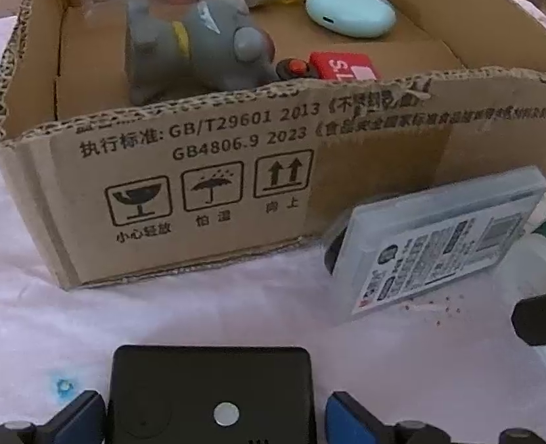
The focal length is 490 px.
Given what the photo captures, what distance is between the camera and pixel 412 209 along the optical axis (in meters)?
0.149

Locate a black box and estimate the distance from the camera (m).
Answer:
(211, 422), 0.142 m

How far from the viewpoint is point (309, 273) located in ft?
0.633

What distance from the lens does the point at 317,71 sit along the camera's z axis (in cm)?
21.6

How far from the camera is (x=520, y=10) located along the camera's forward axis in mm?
230

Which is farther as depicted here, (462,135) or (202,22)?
(202,22)

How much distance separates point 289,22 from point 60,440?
0.940 ft

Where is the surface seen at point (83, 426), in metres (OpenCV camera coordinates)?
(-0.051, 0.055, 0.117)

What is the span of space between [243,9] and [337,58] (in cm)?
5.1

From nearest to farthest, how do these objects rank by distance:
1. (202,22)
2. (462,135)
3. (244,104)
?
(244,104) → (462,135) → (202,22)

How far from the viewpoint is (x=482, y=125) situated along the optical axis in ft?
0.584

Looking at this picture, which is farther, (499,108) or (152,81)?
(152,81)

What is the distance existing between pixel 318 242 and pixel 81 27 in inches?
8.58

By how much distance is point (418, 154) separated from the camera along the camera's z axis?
17.9cm

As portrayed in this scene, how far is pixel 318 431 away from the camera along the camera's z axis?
153mm

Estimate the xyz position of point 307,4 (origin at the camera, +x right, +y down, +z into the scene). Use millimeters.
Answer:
(26, -146, 305)

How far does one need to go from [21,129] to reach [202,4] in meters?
0.112

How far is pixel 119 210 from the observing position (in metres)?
0.152
